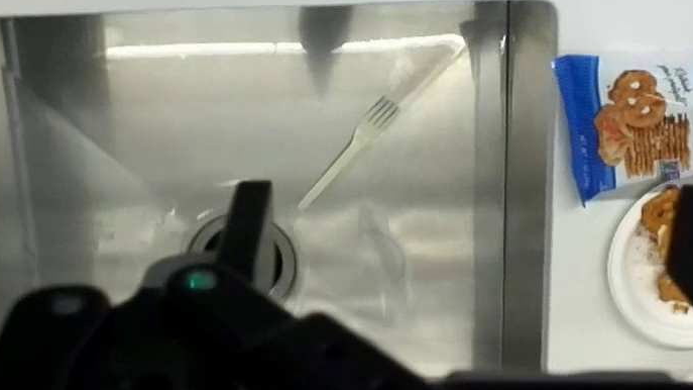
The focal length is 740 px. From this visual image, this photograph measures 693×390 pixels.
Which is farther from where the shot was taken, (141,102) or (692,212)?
(141,102)

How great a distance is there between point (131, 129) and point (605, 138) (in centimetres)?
47.4

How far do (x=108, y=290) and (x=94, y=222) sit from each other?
7.9 cm

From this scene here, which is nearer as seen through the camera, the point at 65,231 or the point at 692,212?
the point at 692,212

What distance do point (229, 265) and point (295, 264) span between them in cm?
70.3

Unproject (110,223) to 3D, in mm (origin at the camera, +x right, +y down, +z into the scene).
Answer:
(-257, 31, 804)

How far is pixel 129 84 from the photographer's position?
2.493 feet

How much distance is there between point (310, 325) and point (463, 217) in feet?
2.392

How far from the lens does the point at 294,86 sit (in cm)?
76.7

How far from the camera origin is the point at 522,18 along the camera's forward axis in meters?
0.682

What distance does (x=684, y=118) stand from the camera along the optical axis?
21.38 inches

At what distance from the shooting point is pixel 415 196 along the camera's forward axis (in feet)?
2.650

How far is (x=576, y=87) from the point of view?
1.847 feet

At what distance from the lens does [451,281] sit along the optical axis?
832 mm

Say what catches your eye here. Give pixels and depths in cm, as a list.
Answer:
- blue pretzel bag (649, 117): 55.0 cm
- fork (351, 154): 79.1 cm
- sink (527, 224): 71.1 cm

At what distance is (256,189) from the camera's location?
0.489 feet

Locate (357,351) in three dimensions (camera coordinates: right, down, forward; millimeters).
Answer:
(1, 19, 93)

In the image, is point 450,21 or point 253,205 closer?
point 253,205
